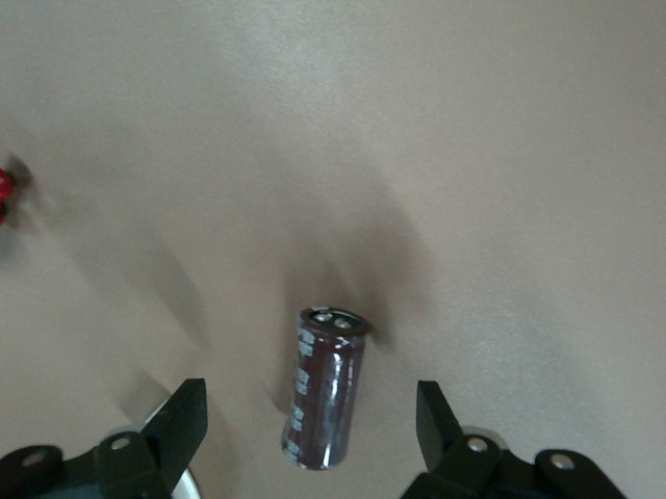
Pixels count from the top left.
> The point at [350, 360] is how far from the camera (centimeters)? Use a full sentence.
The camera sees the point at [350, 360] at a depth of 15.8 cm.
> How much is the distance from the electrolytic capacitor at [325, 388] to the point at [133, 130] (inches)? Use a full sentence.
Taking depth into account, the electrolytic capacitor at [325, 388] and the point at [133, 130] are 5.3 in apart.
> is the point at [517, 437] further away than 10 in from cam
no
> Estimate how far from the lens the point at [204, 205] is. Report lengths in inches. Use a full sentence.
The point at [204, 205] lies at roughly 6.9 in from the camera.
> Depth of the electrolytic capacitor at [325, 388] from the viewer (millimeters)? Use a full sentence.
The electrolytic capacitor at [325, 388] is at a depth of 159 mm.
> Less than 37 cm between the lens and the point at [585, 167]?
yes
